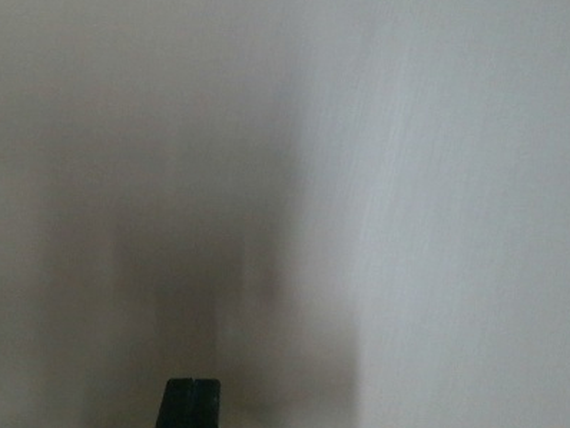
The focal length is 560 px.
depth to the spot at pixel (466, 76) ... 15 centimetres
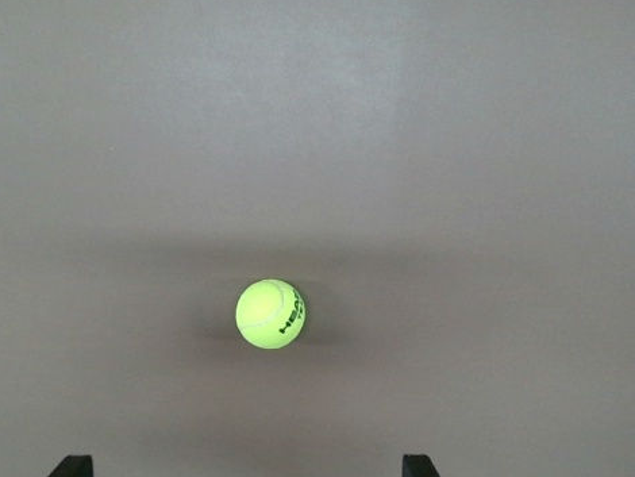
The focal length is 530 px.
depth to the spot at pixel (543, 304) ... 54 centimetres
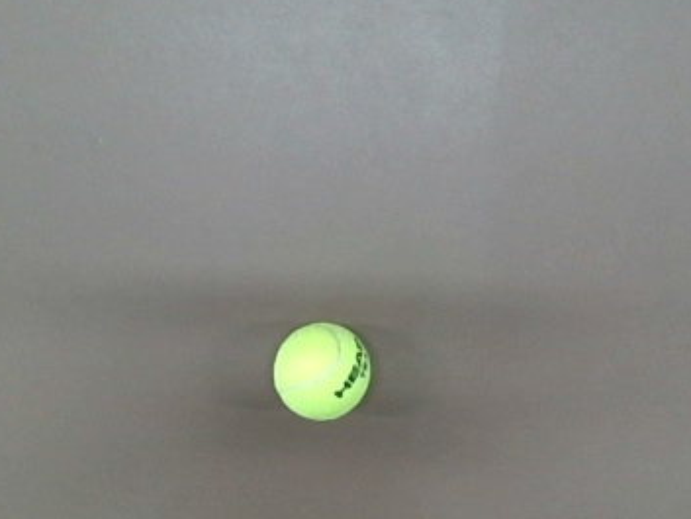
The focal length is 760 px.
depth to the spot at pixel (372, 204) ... 53 centimetres
